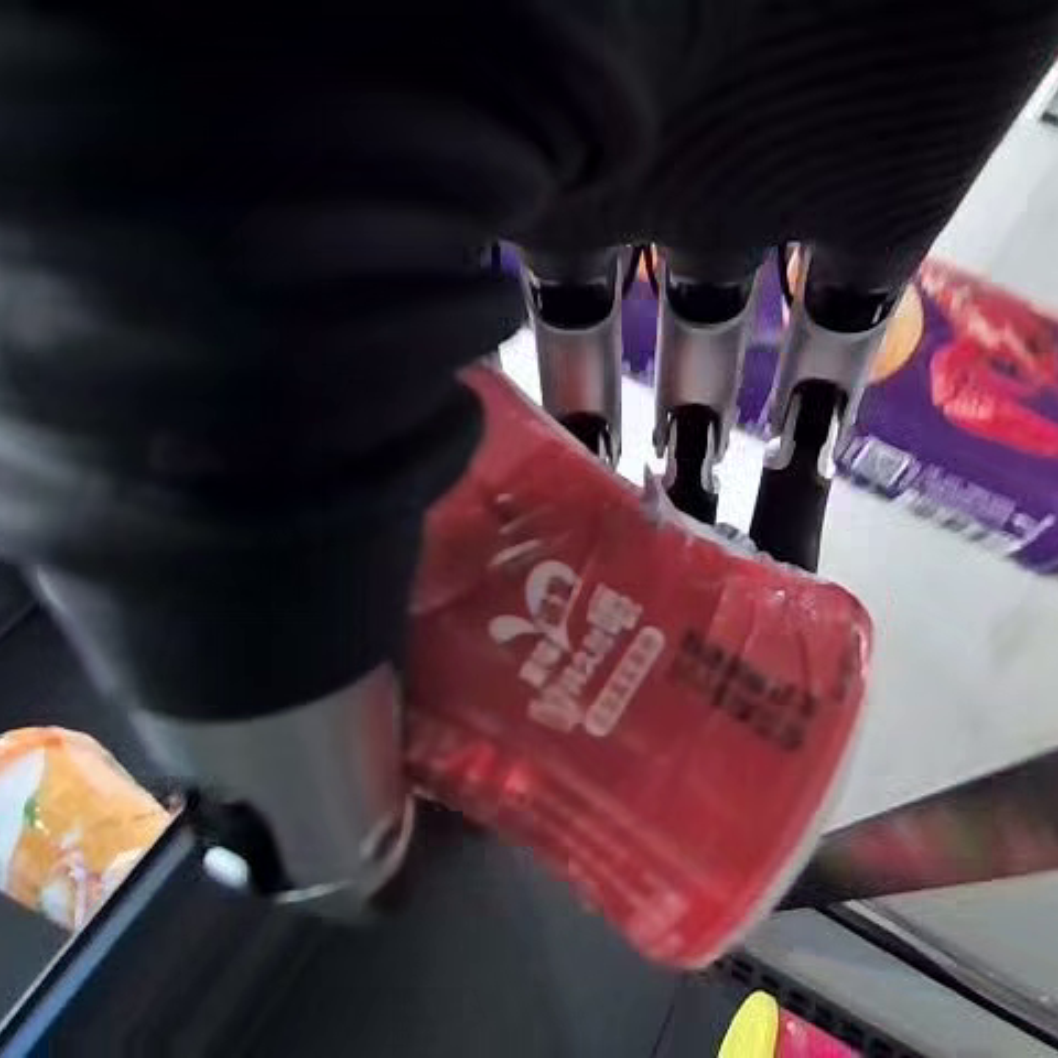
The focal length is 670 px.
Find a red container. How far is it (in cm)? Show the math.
Pixel: (635, 693)
Edge pixels: (502, 832), (693, 526)
Span in the image = √((693 − 502)² + (832 − 526)²) = 361 px
True span ≈ 4.8 cm
Distance = focal length × true span ÷ span in the image = 670 × 4.8 ÷ 361 = 8.9 cm
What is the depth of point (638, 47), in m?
0.05
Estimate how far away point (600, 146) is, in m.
0.06
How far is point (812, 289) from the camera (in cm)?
12.1
